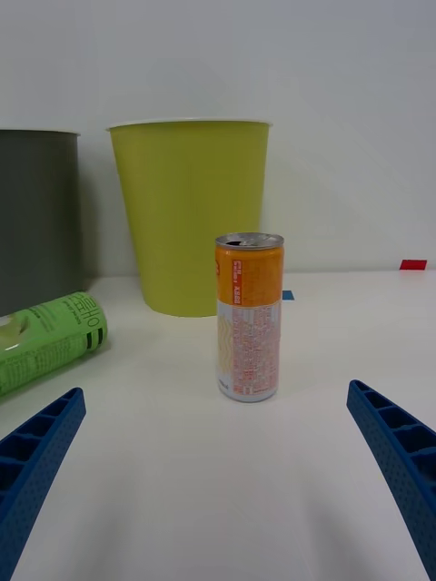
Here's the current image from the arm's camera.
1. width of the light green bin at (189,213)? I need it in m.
Just about 0.170 m.
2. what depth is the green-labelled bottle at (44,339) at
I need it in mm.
Depth: 315 mm.
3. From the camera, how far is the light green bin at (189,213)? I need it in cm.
The light green bin at (189,213) sits about 39.9 cm away.
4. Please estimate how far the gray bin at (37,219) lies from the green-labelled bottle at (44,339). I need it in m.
Close to 0.190 m.
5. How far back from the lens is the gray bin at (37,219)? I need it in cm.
Estimated at 43.5 cm.
